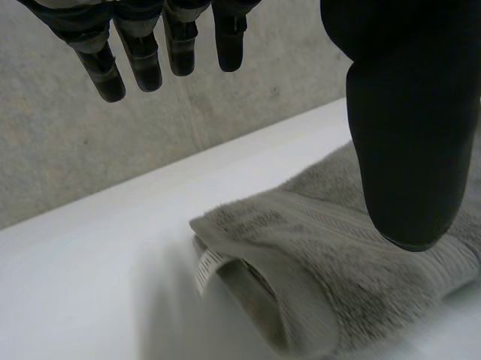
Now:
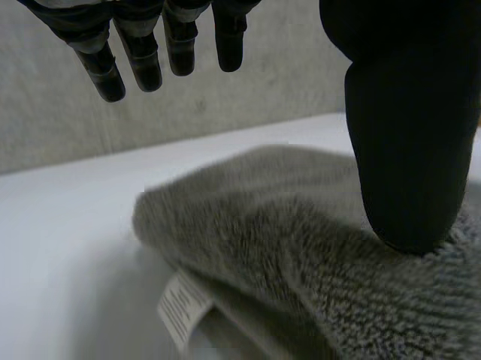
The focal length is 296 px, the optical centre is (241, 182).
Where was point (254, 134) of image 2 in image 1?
[331, 111]
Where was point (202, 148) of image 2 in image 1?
[286, 133]
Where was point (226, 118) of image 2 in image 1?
[300, 100]
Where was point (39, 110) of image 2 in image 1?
[140, 122]
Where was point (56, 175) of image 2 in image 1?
[166, 177]
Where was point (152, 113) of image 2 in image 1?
[232, 107]
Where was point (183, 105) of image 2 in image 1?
[259, 94]
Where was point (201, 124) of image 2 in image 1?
[277, 109]
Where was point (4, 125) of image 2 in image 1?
[117, 140]
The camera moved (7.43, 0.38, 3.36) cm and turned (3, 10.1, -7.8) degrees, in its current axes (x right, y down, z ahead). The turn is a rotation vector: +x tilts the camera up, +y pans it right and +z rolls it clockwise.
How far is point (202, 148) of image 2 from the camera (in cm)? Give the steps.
In image 1: (286, 133)
Lens distortion: small
With the camera's turn undone = (286, 133) rotated by (-3, -10.1, 7.8) degrees = (239, 152)
Disparity in x = 239 - 202 = 37 px
Pixels from centre = 239 - 241 = -2 px
Depth = (focal length * move right - pixels from centre * move ahead) / disparity = (296 * 7.43 - (-2) * 3.36) / 37 = (2199.28 - (-6.72)) / 37 = 2206 / 37 = 59.6 cm
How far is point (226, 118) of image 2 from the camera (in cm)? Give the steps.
In image 1: (300, 100)
Lens distortion: small
With the camera's turn undone = (300, 100) rotated by (-3, -10.1, 7.8) degrees = (256, 123)
Disparity in x = 256 - 226 = 30 px
Pixels from centre = 256 - 241 = 15 px
Depth = (focal length * move right - pixels from centre * move ahead) / disparity = (296 * 7.43 - 15 * 3.36) / 30 = (2199.28 - 50.4) / 30 = 2148.88 / 30 = 71.6 cm
